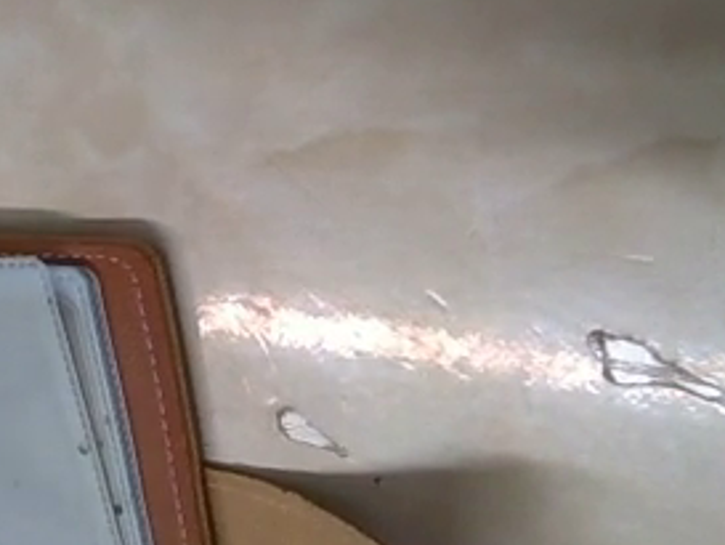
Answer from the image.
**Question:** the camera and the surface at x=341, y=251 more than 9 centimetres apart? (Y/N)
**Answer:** Y

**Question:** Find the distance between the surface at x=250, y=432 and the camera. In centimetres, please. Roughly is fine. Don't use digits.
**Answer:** seventeen centimetres

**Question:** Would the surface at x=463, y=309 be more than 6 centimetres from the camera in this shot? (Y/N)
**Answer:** Y

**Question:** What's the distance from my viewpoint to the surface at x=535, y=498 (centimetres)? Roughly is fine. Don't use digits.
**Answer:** sixteen centimetres

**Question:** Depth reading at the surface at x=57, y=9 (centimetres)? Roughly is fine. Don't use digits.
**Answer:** fifteen centimetres

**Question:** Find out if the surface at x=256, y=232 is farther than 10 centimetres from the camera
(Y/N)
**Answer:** Y

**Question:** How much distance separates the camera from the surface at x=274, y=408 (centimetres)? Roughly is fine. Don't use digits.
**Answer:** seventeen centimetres

